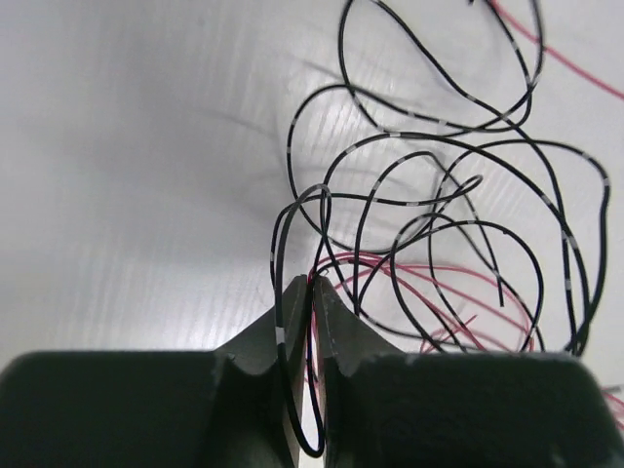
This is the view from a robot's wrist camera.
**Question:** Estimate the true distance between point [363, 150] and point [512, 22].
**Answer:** 6.8 centimeters

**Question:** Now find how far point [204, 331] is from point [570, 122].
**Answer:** 17.9 centimeters

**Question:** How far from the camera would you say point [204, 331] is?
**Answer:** 16.9 centimeters

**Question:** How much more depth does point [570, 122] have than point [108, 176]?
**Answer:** 2.3 centimeters

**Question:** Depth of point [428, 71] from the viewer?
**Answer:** 13.7 centimeters

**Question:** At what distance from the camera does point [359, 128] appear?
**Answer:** 14.2 centimeters

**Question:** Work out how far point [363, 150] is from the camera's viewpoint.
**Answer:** 14.6 centimeters

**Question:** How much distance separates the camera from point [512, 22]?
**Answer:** 13.5 centimeters

